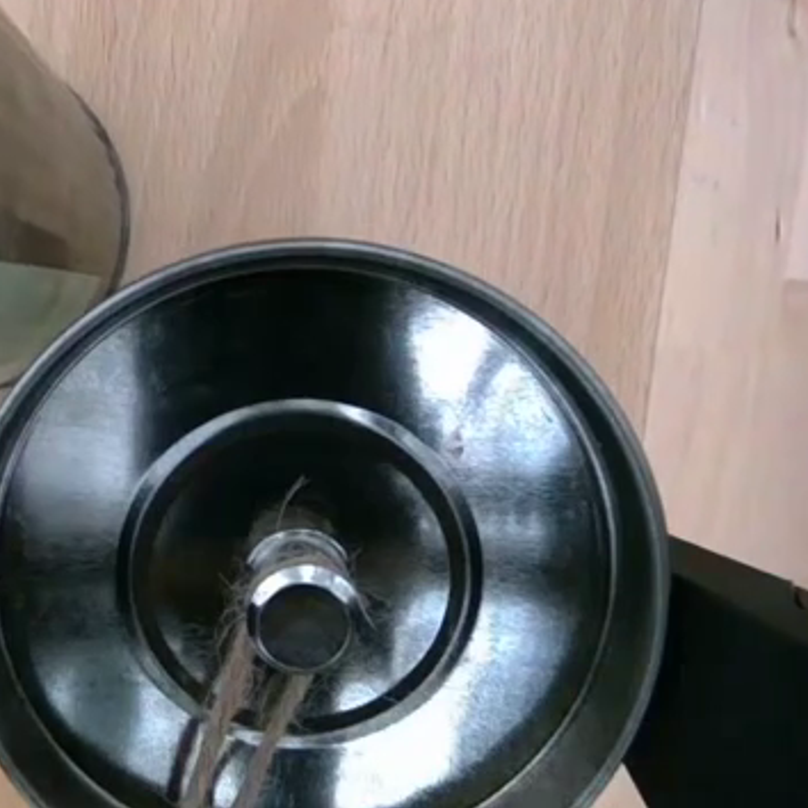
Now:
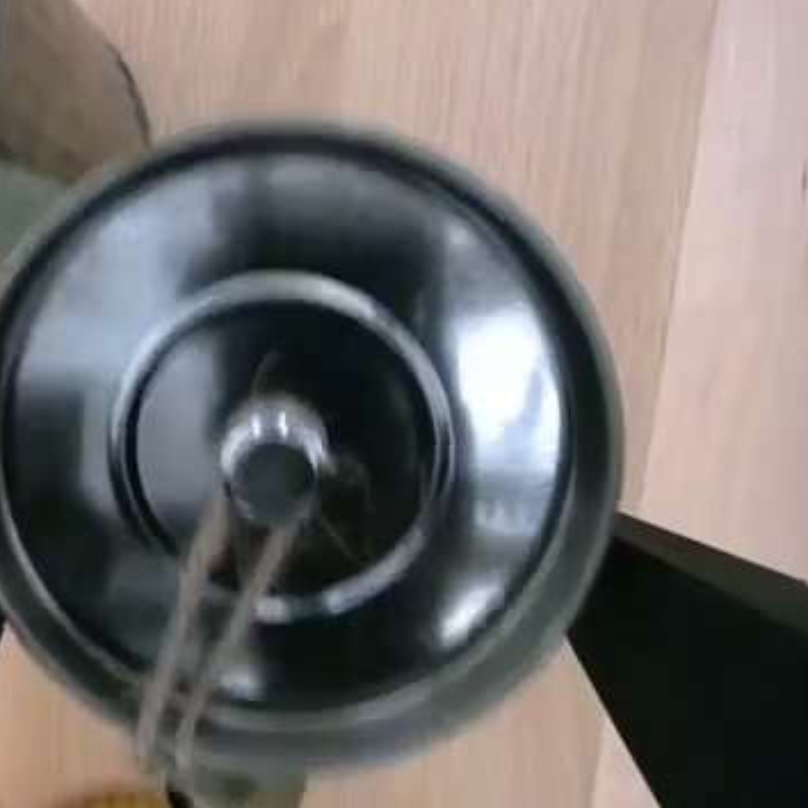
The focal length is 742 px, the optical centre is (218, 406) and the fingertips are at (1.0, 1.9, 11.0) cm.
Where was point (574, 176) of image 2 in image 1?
[554, 238]
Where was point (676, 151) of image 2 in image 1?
[655, 216]
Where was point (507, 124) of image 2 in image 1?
[488, 185]
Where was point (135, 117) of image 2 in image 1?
[114, 185]
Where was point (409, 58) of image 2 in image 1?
[390, 120]
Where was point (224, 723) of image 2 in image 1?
out of view
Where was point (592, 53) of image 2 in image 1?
[571, 117]
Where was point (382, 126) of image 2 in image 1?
[362, 188]
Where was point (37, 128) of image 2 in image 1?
[9, 217]
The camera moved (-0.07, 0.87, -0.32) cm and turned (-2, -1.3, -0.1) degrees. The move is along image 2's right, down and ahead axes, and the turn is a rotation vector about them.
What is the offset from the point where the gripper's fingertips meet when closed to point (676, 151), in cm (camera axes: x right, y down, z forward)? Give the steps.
Same point in image 1: (655, 216)
Lens distortion: small
With the camera's turn undone = (655, 216) rotated by (2, 1.3, 0.1) degrees = (683, 186)
Shift in y = 186 − 151 = 35 px
Pixels from centre = 186 − 406 = -220 px
Depth = (focal length × move down − pixels from centre × move ahead) / shift = (742 × 0.87 − (-220) × (-0.32)) / 35 = (645.54 − 70.4) / 35 = 575.14 / 35 = 16.4 cm
Right of the camera = (x − centre x) × depth / focal length = (676 − 218) × 16.4 / 742 = 10.1 cm
Down from the camera = (y − centre y) × depth / focal length = (151 − 406) × 16.4 / 742 = -5.6 cm
Offset = (right, down, depth) − fingertips = (10.1, -5.6, 16.4) − (1.0, 1.9, 11.0) = (9.1, -7.5, 5.4) cm
Between the fingers? no
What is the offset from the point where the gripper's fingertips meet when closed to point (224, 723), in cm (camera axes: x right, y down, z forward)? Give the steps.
Same point in image 1: out of view, so can't triangulate
Estimated depth ≈ 8.5 cm
Right of the camera = (x − centre x) × depth / focal length = (224 − 218) × 8.5 / 742 = 0.1 cm
Down from the camera = (y − centre y) × depth / focal length = (723 − 406) × 8.5 / 742 = 3.6 cm
Offset = (right, down, depth) − fingertips = (0.1, 3.6, 8.5) − (1.0, 1.9, 11.0) = (-0.9, 1.7, -2.5) cm
Between the fingers? maybe
